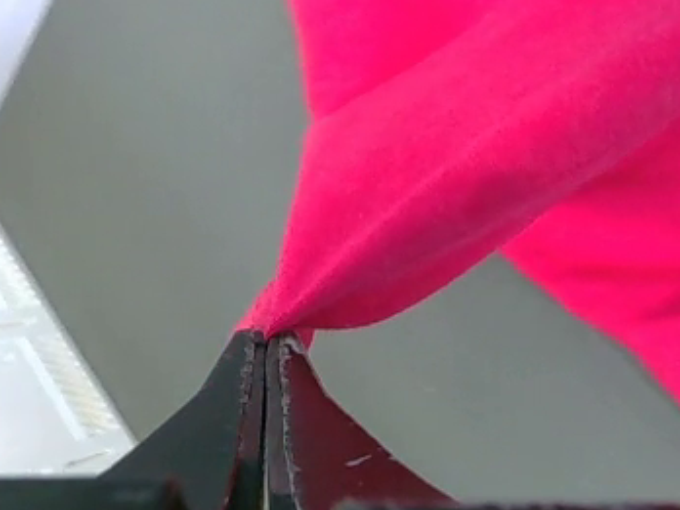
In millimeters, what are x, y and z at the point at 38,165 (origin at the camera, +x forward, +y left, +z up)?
(383, 157, 47)

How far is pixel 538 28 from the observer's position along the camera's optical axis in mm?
229

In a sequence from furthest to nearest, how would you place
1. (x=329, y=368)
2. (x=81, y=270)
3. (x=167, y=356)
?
(x=81, y=270) → (x=167, y=356) → (x=329, y=368)

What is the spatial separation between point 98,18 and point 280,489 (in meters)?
0.33

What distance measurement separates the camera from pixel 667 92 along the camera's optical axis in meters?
0.20

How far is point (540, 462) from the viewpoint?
25.3 centimetres

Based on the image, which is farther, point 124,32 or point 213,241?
point 124,32

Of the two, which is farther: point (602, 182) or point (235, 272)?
point (235, 272)

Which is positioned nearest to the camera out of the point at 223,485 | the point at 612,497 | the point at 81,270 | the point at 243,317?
the point at 612,497

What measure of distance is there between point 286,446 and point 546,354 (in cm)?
17.6

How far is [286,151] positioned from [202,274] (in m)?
0.07

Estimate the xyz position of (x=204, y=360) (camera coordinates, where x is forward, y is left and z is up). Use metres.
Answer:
(0.328, 0.059, -0.046)

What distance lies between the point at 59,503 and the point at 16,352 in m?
0.34

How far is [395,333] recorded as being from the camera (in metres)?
0.28

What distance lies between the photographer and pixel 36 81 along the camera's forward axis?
38.1cm

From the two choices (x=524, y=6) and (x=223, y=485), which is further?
(x=524, y=6)

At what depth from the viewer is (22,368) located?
13.44 inches

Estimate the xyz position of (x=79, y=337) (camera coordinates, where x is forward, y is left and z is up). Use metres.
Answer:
(0.370, 0.130, -0.041)

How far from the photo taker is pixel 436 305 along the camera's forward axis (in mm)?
269

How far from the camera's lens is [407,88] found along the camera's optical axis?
24.9 centimetres

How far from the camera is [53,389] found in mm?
344

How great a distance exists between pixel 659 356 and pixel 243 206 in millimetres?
164

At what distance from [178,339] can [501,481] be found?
0.15 m
